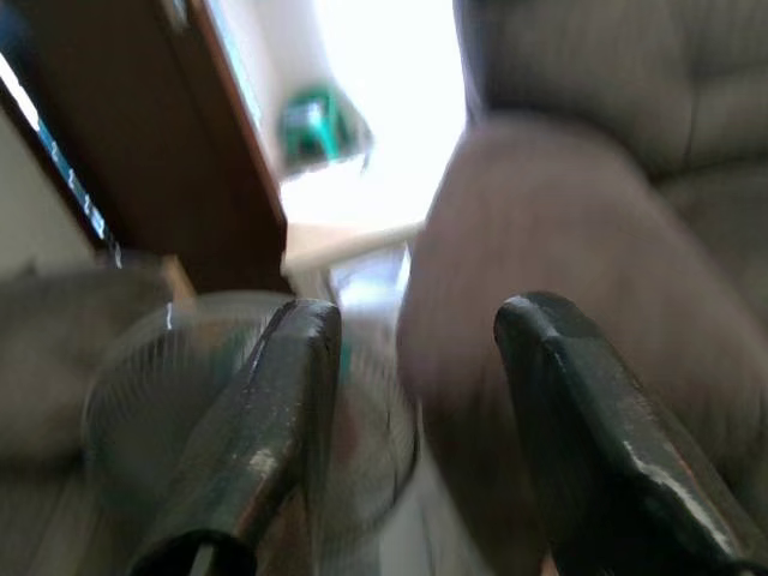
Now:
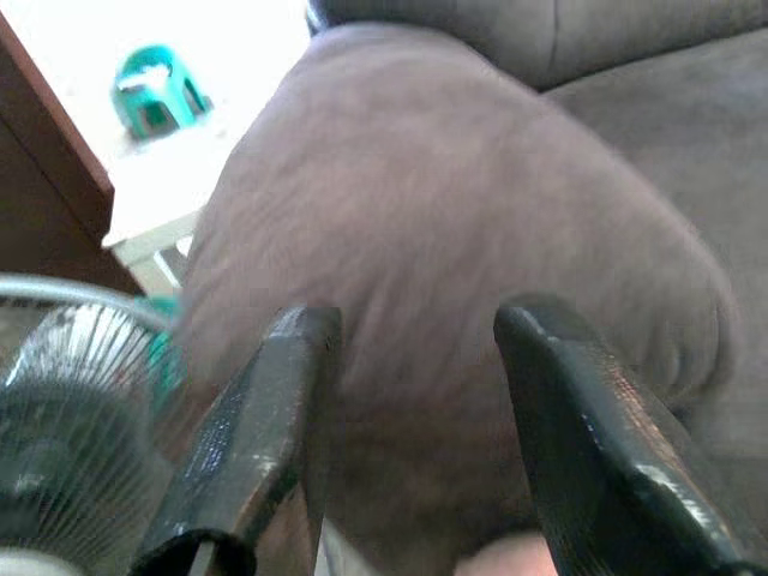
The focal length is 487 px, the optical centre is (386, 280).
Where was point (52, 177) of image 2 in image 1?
[242, 202]
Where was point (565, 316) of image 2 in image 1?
on the gripper
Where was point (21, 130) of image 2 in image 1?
[228, 165]
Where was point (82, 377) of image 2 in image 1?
hidden
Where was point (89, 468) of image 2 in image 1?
hidden
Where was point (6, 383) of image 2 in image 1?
hidden
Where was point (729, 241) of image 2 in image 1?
out of view
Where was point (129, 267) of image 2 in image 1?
[296, 283]
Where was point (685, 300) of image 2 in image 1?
[741, 387]
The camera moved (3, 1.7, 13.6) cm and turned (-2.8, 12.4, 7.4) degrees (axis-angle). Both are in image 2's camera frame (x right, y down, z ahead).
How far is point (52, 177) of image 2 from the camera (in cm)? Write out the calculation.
Same point in image 1: (242, 202)
Lens distortion: small
Without the rotation = (242, 202) rotated by (2.8, -12.4, -7.4) degrees = (104, 197)
Shift in x = 104 - 52 = 52 px
Pixels from centre = 104 - 386 = -282 px
Depth = (focal length · move right - pixels from centre · move ahead) / shift = (487 · 3 - (-282) · 13.6) / 52 = (1461 - (-3835.2)) / 52 = 5296.2 / 52 = 101.8 cm
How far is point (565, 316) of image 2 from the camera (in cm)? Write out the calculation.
Same point in image 1: it moves with the camera, so can't triangulate
Depth ≈ 8.5 cm
